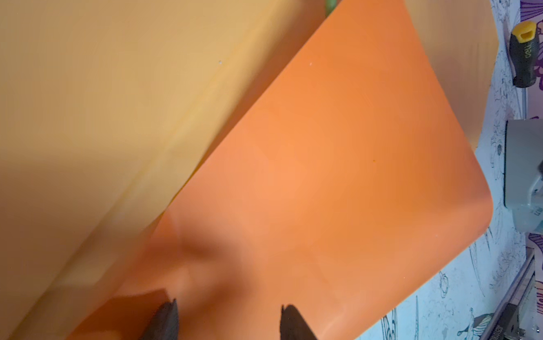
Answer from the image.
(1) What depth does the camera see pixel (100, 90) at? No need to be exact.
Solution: around 7 cm
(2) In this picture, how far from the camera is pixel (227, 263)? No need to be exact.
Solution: around 10 cm
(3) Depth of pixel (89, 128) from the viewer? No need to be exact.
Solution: around 7 cm
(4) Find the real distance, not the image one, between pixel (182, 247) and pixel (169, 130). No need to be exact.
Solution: around 4 cm
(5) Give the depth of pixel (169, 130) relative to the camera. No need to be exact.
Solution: around 9 cm
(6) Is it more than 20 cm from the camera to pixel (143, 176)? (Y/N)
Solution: N
